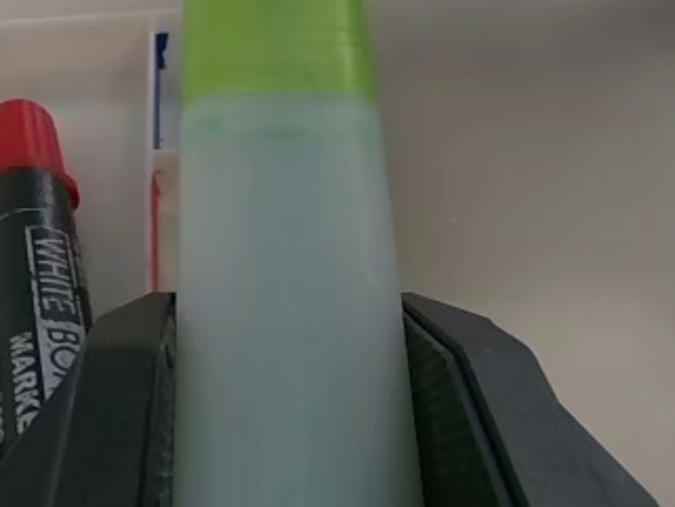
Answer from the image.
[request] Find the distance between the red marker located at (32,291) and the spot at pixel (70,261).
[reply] 0.4 inches
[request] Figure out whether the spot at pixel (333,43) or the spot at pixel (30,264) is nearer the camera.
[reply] the spot at pixel (333,43)
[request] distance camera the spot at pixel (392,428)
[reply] 3.3 inches
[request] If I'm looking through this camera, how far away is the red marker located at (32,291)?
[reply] 5.3 inches
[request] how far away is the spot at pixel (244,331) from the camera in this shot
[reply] 3.4 inches
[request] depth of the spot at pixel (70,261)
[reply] 5.6 inches
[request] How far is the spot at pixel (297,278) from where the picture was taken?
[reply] 3.6 inches
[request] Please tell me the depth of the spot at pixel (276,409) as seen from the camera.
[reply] 3.3 inches
